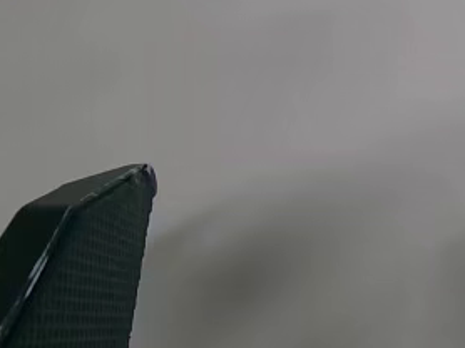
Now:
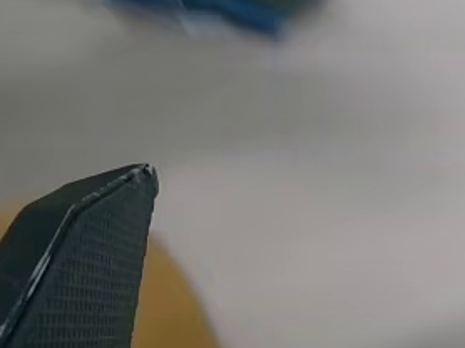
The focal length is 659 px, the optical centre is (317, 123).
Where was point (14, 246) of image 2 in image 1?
on the gripper
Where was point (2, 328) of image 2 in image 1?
on the gripper
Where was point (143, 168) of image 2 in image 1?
on the gripper
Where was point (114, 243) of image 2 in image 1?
on the gripper
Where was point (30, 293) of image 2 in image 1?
on the gripper
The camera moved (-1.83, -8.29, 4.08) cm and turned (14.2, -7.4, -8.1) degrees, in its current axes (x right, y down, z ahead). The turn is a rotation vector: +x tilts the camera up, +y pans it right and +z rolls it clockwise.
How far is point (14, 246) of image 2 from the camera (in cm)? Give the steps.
Same point in image 1: it moves with the camera, so can't triangulate
Estimated depth ~ 6.9 cm
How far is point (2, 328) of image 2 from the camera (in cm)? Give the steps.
Same point in image 1: it moves with the camera, so can't triangulate
Estimated depth ~ 5.9 cm
